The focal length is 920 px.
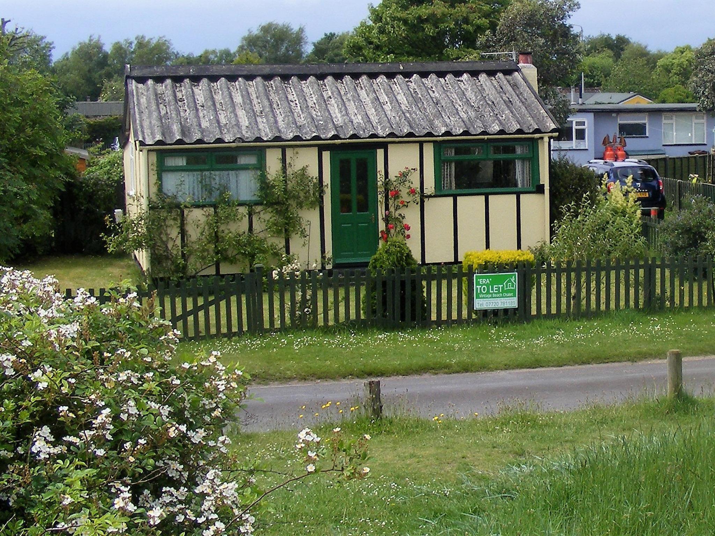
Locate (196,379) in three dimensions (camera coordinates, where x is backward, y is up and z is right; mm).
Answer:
(-4668, -566, -819)

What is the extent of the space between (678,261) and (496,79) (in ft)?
26.0

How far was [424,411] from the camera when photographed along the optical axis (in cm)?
1010

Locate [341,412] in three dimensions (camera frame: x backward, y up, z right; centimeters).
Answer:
(-920, -146, -16)

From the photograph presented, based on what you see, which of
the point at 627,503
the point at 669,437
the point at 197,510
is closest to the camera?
the point at 197,510

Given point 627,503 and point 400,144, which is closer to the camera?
point 627,503

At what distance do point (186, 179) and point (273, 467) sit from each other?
11594 mm

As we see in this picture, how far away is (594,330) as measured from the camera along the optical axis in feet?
45.6

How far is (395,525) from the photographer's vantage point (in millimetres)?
6281

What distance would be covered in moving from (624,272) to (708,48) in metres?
28.6

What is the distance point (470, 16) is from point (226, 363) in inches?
1555

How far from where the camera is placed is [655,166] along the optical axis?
38781 millimetres

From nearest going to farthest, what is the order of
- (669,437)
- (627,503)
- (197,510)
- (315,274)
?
(197,510)
(627,503)
(669,437)
(315,274)

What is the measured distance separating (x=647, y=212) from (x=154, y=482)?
2627 centimetres

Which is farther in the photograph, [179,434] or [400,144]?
[400,144]

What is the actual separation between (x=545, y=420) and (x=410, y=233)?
1070 centimetres

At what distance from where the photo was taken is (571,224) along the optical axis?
1794 cm

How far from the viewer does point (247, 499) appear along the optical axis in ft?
14.9

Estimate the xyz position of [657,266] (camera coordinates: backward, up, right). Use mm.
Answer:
(-14820, 31, 4845)

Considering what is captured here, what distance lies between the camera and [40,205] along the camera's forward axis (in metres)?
23.2

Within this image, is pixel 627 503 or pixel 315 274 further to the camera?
pixel 315 274

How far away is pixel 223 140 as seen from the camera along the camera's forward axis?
1823 centimetres

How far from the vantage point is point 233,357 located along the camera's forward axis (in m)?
12.6
